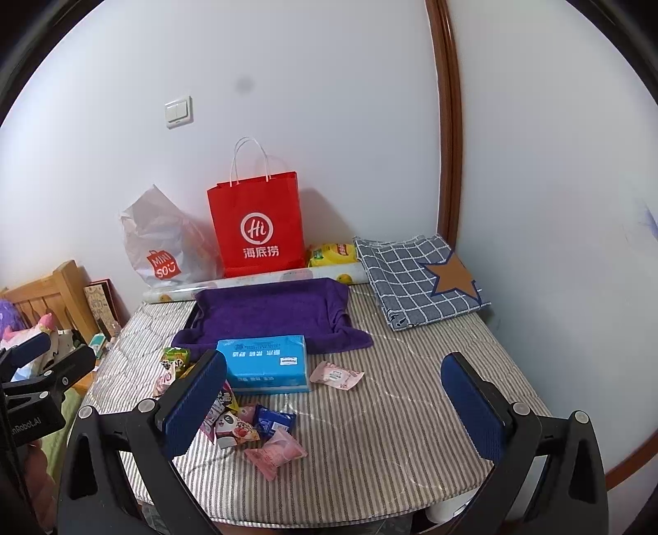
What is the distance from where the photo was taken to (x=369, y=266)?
1.917ft

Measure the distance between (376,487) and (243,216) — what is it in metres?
0.607

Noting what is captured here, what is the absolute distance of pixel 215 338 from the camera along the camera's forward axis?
48.0 centimetres

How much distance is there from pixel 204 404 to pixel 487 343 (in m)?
0.516

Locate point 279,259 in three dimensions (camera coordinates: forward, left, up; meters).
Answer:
(0.648, 0.143, 0.054)

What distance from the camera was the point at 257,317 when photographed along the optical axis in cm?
54.1

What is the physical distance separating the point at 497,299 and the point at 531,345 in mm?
165

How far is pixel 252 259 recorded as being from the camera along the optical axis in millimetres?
644

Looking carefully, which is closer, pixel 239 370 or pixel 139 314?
pixel 239 370

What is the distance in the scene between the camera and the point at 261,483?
0.239 m

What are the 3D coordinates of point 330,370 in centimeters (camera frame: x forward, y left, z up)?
(39.6, 0.6, -14.7)

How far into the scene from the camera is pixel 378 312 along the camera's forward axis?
0.552m

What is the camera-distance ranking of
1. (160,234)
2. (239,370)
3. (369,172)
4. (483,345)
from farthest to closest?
(369,172) > (160,234) > (483,345) > (239,370)

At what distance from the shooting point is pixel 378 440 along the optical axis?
11.67 inches

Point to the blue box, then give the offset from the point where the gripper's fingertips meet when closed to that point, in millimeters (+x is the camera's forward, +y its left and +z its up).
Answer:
(265,364), offset (227, 103, -90)

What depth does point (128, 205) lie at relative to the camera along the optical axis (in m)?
0.606

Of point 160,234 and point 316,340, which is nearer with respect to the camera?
point 316,340

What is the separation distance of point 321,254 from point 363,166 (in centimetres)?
28.2
